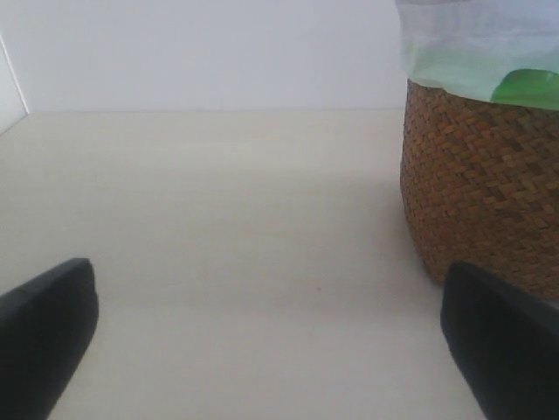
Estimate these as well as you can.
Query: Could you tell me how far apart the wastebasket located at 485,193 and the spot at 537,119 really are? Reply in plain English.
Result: The straight-line distance between the wastebasket located at 485,193 and the spot at 537,119 is 6.1 cm.
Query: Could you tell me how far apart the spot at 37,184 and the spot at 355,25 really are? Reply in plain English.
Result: The straight-line distance between the spot at 37,184 and the spot at 355,25 is 46.8 cm.
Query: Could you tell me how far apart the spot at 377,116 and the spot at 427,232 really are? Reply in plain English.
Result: The straight-line distance between the spot at 377,116 and the spot at 427,232 is 33.9 cm.
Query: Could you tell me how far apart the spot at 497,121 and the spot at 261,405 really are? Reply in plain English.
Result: The straight-line distance between the spot at 497,121 and the spot at 261,405 is 22.9 cm.
